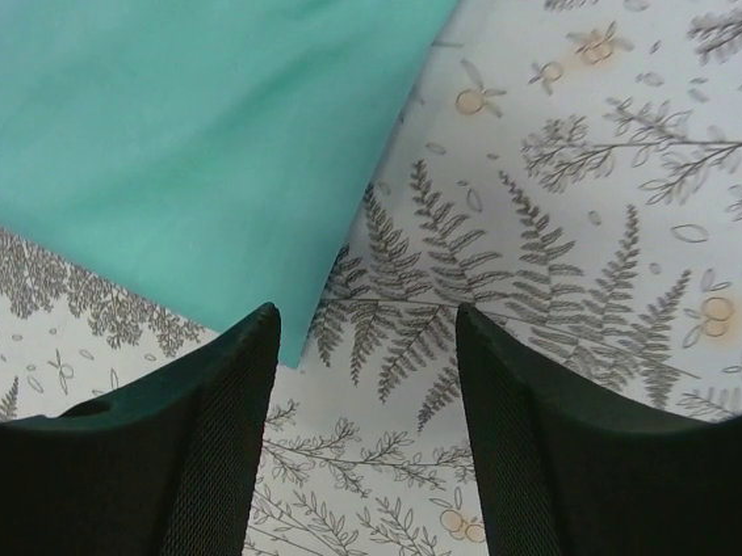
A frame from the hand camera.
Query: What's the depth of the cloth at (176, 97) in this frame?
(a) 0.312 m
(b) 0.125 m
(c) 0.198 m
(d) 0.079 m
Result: (c) 0.198 m
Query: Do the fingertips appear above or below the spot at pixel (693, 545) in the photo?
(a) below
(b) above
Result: (b) above
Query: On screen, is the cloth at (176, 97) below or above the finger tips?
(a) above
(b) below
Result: (a) above
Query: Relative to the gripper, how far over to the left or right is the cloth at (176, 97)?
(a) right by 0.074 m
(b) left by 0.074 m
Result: (b) left by 0.074 m
